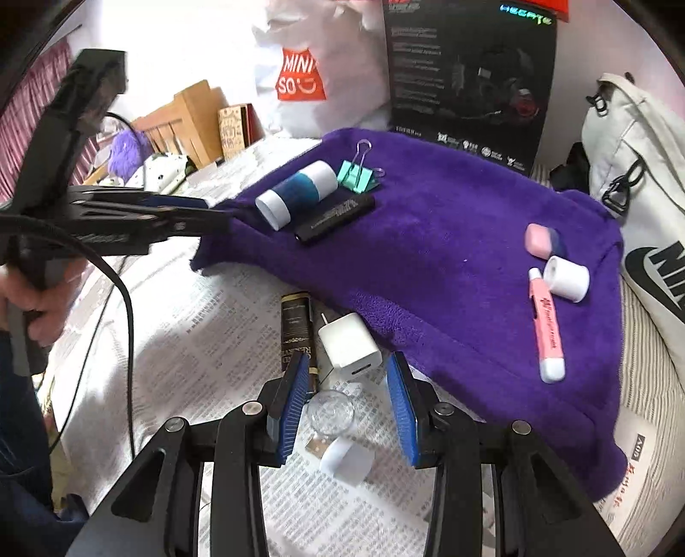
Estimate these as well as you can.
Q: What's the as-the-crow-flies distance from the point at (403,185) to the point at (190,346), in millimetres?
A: About 249 millimetres apart.
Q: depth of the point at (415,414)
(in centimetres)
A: The depth is 7.6 centimetres.
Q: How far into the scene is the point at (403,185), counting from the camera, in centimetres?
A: It's about 25.3 centimetres away.
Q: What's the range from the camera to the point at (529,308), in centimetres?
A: That's 15.8 centimetres.
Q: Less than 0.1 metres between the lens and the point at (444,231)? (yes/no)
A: No
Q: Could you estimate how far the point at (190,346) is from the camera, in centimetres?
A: 17.7 centimetres.
